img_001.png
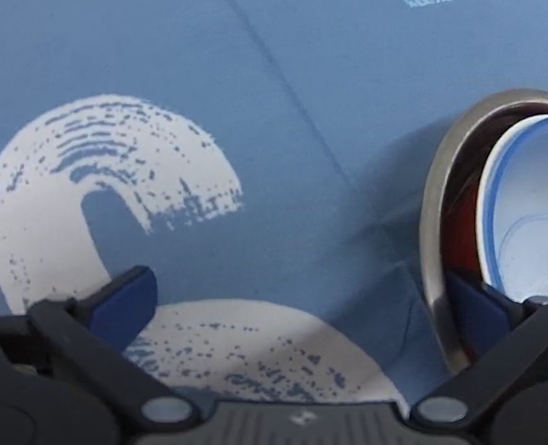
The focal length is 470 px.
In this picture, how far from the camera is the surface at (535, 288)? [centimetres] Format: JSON {"value_cm": 17.0}
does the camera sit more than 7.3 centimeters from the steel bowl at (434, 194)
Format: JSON {"value": true}
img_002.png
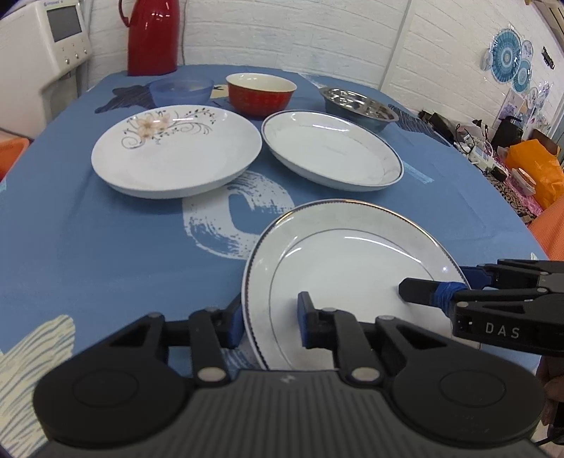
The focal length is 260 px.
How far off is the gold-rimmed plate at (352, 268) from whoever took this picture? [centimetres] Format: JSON {"value_cm": 19.4}
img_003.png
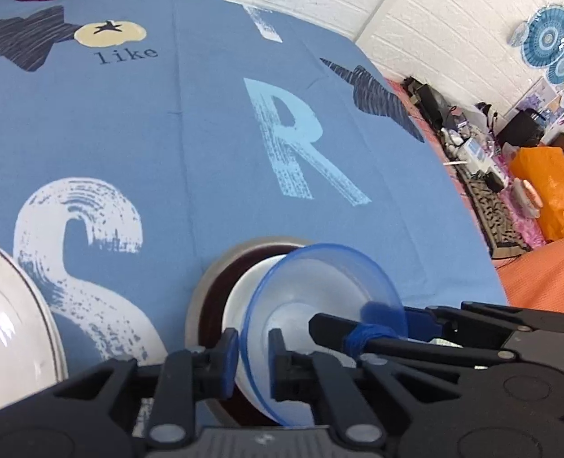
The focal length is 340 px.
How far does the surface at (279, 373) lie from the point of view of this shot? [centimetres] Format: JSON {"value_cm": 9.9}
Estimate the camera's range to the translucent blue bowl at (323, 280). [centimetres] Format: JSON {"value_cm": 19.3}
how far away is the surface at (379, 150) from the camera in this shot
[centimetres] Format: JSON {"value_cm": 46.2}
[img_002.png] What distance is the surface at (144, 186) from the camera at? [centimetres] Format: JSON {"value_cm": 21.9}
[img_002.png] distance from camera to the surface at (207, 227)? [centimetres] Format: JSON {"value_cm": 20.9}
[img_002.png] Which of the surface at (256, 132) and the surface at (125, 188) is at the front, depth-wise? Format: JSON {"value": "surface at (125, 188)"}
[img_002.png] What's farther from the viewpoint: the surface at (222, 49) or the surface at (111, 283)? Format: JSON {"value": "surface at (222, 49)"}
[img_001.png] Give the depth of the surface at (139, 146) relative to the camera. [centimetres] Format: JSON {"value_cm": 18.1}
